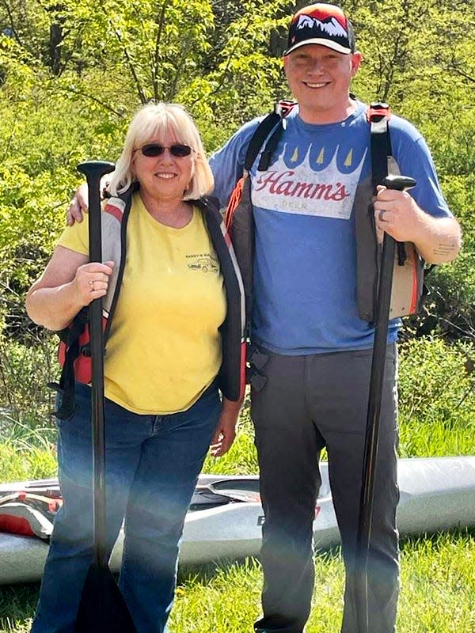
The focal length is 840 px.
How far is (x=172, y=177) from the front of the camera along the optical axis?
2.63 m

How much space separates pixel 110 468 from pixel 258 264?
822 millimetres

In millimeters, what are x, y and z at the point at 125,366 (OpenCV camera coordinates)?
(-348, 156, 2625)

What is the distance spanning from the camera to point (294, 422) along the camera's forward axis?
2.82m

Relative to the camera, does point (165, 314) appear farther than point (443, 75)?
No

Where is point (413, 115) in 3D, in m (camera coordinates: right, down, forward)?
(2.87, -3.27, 13.77)

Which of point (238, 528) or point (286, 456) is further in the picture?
point (238, 528)

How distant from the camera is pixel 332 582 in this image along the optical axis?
3.61 meters

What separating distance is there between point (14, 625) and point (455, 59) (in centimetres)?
1302

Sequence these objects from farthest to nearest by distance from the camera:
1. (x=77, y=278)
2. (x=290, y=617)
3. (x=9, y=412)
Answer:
(x=9, y=412)
(x=290, y=617)
(x=77, y=278)

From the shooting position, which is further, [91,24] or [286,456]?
[91,24]

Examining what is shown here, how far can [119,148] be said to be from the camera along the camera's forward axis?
803 cm

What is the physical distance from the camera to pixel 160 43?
820cm

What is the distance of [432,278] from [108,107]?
4.60 meters

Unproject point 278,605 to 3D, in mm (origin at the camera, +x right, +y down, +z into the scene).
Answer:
(143, 1012, 2955)

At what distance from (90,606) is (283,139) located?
1646mm

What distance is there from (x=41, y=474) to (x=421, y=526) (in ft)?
7.06

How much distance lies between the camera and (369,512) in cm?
268

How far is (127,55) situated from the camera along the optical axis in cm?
802

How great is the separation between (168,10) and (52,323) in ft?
19.3

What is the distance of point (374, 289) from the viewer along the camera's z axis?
2.67 m

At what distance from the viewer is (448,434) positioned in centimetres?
573

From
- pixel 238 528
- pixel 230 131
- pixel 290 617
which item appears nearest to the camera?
pixel 290 617
